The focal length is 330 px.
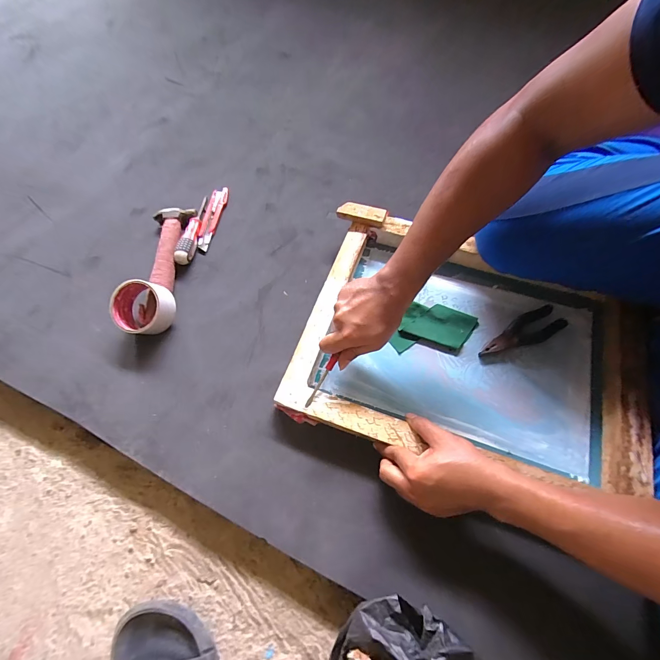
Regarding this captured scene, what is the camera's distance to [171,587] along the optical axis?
0.434 meters

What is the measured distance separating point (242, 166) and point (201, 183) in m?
0.090

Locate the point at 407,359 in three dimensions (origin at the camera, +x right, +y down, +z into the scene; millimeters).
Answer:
(121, 46, 521)

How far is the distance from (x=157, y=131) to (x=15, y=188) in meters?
0.297

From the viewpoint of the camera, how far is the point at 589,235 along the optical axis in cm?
41.2

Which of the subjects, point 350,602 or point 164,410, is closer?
point 350,602

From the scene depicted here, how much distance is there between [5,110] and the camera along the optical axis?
0.751m

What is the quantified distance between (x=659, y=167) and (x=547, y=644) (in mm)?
547

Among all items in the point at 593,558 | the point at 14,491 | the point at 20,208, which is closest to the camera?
the point at 593,558

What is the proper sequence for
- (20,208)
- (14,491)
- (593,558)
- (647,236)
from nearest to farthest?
(593,558) → (647,236) → (14,491) → (20,208)

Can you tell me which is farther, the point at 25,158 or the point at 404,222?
the point at 25,158

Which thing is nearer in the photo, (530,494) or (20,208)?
(530,494)

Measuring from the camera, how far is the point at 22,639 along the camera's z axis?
41.4 cm

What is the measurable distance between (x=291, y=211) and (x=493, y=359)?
45.1 cm

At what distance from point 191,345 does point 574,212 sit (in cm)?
56.7

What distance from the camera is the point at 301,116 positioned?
765 mm

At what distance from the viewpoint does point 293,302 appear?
0.577 metres

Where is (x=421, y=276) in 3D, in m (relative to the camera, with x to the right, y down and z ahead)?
(0.116, -0.067, 0.423)

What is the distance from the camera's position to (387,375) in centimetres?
51.3

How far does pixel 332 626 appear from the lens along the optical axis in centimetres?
41.4

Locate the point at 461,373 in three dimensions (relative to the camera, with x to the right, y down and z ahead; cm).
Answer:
(20.1, 6.6, 50.9)

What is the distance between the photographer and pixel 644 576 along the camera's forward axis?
0.935ft

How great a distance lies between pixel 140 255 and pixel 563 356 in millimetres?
756
